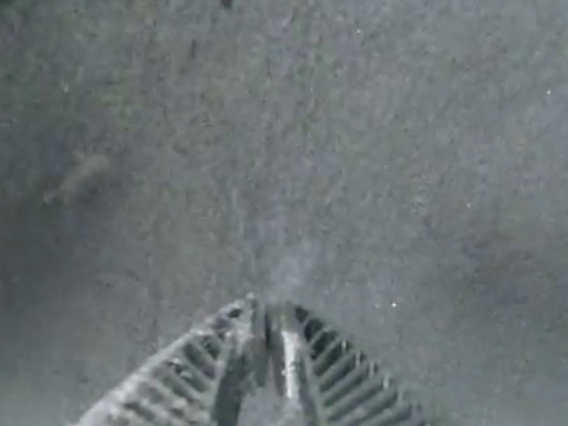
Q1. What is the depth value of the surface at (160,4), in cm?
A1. 19.6 cm

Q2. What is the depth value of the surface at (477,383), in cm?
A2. 19.8 cm

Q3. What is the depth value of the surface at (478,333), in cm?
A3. 19.7 cm

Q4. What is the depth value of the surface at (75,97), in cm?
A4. 19.8 cm

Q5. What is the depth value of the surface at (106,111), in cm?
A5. 19.8 cm

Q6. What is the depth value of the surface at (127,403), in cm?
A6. 10.1 cm

